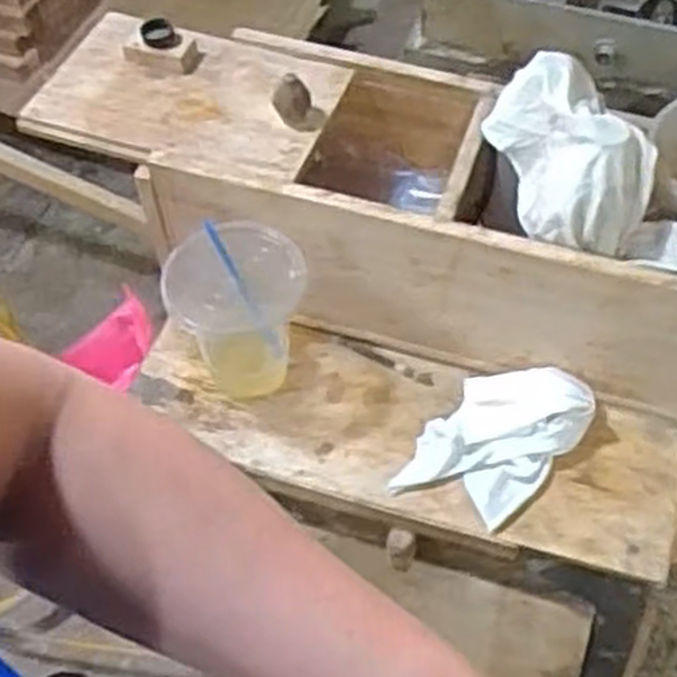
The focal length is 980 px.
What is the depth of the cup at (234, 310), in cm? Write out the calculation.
Opposite edges: (233, 222), (234, 399)
Real size ≈ 15.6 cm
Size in the image = √((234 - 233)² + (399 - 222)²) = 177 px
Distance = focal length × real size / size in the image = 980 × 15.6 / 177 = 86.4 cm
